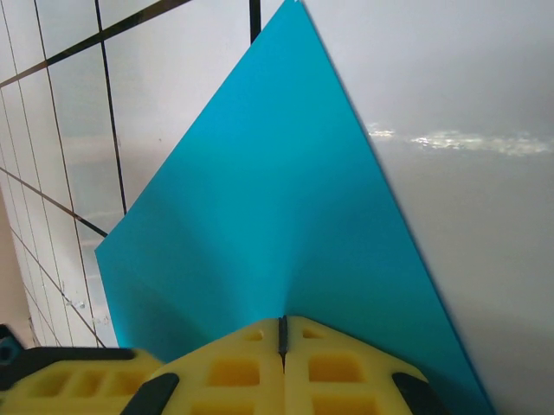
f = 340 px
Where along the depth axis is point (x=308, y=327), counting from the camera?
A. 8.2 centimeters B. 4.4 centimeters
A
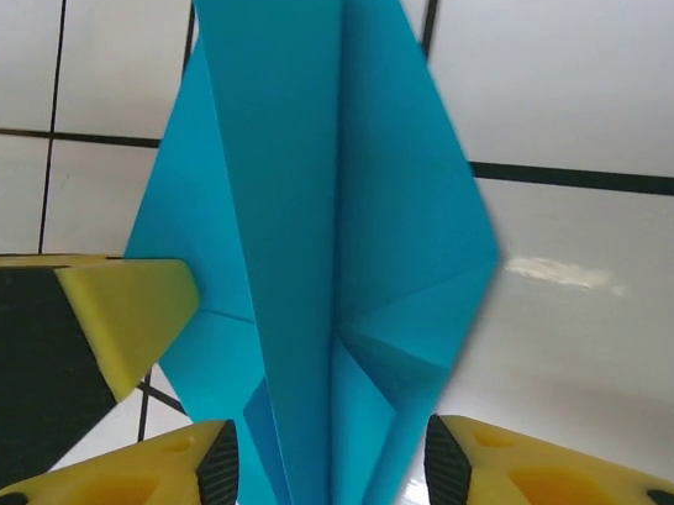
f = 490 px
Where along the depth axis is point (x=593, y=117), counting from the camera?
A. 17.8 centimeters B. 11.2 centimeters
B
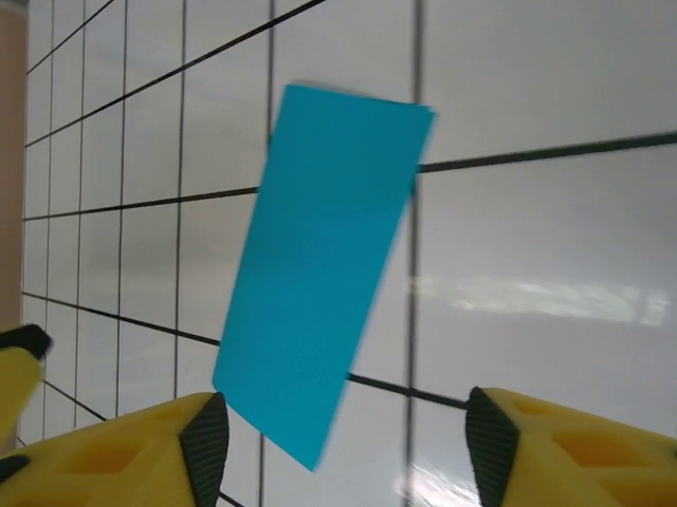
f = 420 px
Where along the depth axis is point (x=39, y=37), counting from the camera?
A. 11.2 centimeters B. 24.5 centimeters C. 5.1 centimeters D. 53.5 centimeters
D
